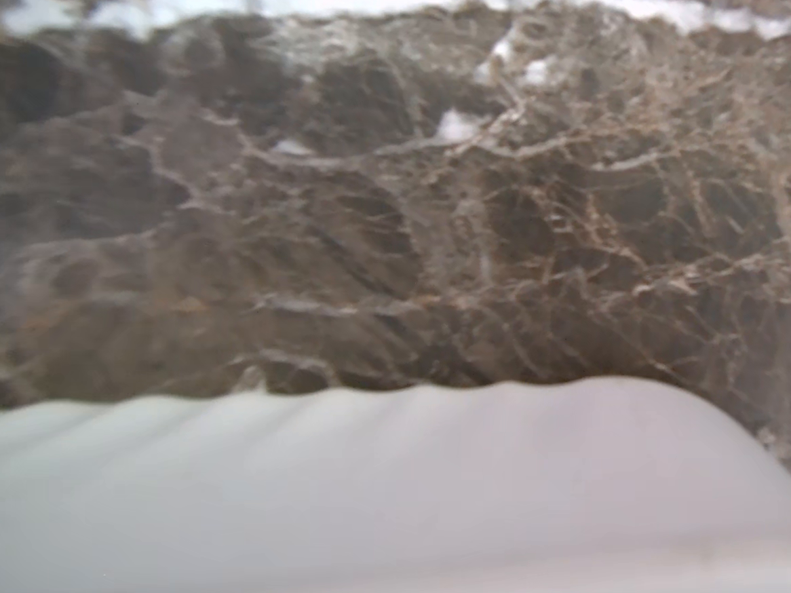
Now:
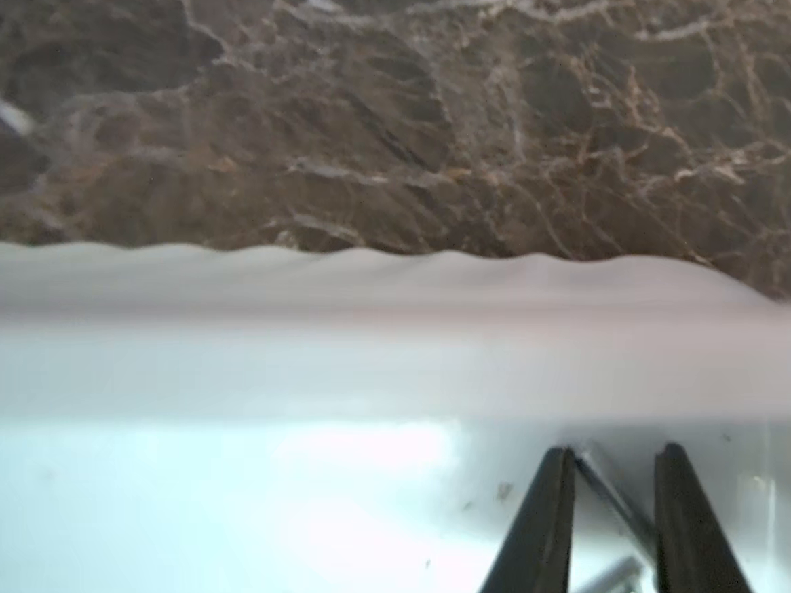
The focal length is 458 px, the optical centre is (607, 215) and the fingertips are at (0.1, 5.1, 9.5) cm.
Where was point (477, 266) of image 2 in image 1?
[451, 404]
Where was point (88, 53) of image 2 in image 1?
[48, 202]
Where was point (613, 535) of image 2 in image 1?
out of view
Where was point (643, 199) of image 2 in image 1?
[604, 314]
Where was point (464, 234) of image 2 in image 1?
[433, 358]
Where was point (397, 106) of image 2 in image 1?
[366, 240]
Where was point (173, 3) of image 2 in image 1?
[140, 151]
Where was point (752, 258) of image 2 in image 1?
[708, 362]
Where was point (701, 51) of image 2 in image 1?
[652, 178]
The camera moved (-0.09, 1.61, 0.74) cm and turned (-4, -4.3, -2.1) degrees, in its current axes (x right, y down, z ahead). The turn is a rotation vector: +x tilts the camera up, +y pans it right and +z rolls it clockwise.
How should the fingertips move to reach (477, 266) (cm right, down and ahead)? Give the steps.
Match in image 1: (451, 404)
Lens distortion: small, but non-square pixels can throw off triangulation
Depth ≈ 9.3 cm
Right of the camera = (x − centre x) × depth ÷ focal length = (477 − 607) × 9.3 ÷ 458 = -2.6 cm
Down from the camera = (y − centre y) × depth ÷ focal length = (266 − 215) × 9.3 ÷ 458 = 1.0 cm
From the fingertips = (right, down, depth) − fingertips = (-2.6, 1.0, 9.3) − (0.1, 5.1, 9.5) = (-2.7, -4.1, -0.2) cm
Would the fingertips close on that exact spot? no
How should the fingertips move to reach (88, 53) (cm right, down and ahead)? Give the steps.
Match in image 1: (48, 202)
Lens distortion: small, but non-square pixels can throw off triangulation
Depth ≈ 8.5 cm
Right of the camera ≈ -9.7 cm
Down from the camera ≈ -2.8 cm
From the fingertips = (right, down, depth) − fingertips = (-9.7, -2.8, 8.5) − (0.1, 5.1, 9.5) = (-9.8, -7.9, -1.0) cm
Would the fingertips close on that exact spot? no
